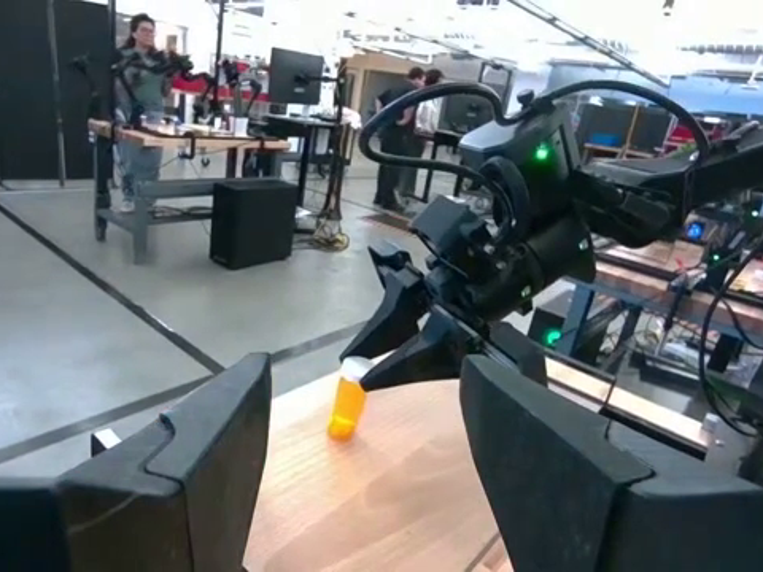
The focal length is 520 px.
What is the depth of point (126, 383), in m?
2.156
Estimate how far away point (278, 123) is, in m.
4.295
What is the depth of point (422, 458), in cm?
38.6
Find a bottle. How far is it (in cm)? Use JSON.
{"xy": [348, 405], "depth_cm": 38.0}
